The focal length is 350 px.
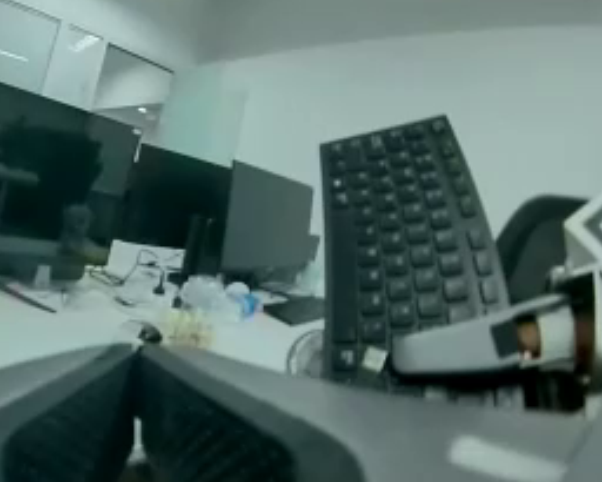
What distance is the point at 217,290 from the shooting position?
0.68 metres

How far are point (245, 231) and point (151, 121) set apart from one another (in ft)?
9.88

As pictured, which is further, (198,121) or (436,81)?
(198,121)

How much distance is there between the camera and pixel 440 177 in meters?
0.33

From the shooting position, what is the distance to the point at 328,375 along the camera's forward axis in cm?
26.5

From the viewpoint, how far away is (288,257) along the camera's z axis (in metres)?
1.57

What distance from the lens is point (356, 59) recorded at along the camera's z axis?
298.0cm

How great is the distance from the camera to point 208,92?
347.3 centimetres

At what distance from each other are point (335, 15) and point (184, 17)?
1.75 m

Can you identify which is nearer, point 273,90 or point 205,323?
point 205,323

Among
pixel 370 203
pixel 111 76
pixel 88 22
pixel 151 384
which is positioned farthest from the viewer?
pixel 111 76

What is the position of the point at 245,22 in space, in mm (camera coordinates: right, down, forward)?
(-434, -2378, 3492)

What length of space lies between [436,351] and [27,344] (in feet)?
2.02

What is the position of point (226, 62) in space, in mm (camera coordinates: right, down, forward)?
(-680, -1923, 3526)

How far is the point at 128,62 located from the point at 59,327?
347.1 centimetres

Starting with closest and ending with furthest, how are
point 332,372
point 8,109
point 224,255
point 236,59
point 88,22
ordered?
1. point 332,372
2. point 8,109
3. point 224,255
4. point 88,22
5. point 236,59

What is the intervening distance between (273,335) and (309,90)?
2.63m

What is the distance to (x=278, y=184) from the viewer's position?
1.41 meters

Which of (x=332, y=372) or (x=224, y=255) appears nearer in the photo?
(x=332, y=372)

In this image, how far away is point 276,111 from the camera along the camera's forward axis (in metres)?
3.23

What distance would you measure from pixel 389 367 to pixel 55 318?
68.3 cm

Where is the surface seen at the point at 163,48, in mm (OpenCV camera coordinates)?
(-1363, -2128, 3331)

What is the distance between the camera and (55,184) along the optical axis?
630mm
